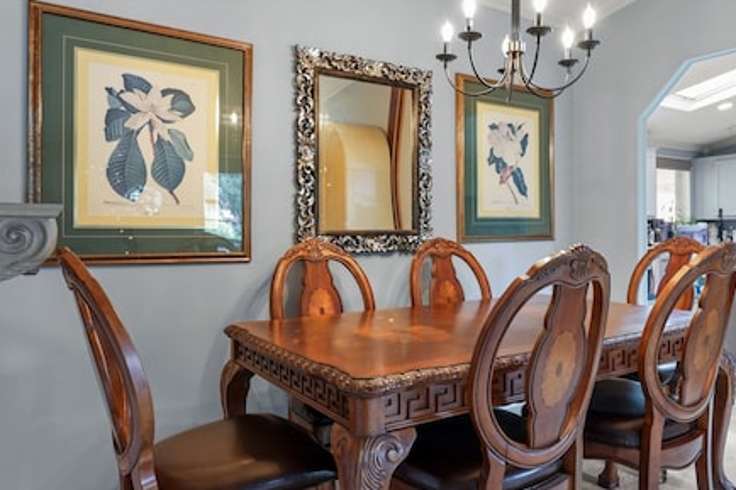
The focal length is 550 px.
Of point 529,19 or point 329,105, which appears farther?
point 529,19

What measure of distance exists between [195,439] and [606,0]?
3.49m

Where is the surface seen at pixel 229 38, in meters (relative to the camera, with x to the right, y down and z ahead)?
(-0.61, -0.93, 2.58)

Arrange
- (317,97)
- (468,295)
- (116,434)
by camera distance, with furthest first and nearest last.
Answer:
(468,295) > (317,97) > (116,434)

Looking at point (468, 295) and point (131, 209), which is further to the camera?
point (468, 295)

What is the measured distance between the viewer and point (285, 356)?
1.56 metres

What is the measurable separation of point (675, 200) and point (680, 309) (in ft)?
21.9

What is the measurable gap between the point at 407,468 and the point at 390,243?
1614 mm

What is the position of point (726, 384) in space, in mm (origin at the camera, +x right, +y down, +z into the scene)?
(1400, 545, 1992)

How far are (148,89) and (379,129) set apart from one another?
1104 mm

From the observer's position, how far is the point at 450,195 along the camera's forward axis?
3.21 metres

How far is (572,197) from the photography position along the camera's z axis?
3763 mm

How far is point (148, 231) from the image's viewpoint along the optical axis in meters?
2.41

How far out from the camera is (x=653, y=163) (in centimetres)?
754

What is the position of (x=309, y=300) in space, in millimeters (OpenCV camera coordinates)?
(-252, 251, 2514)

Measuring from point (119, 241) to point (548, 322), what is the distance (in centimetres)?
178

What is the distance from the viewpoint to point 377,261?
298cm

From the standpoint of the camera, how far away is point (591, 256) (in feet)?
4.28

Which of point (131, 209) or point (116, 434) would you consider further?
point (131, 209)

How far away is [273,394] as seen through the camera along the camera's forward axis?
2719mm

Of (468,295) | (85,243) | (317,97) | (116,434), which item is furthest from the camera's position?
(468,295)

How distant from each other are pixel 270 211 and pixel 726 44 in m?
2.68

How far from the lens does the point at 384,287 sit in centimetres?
300
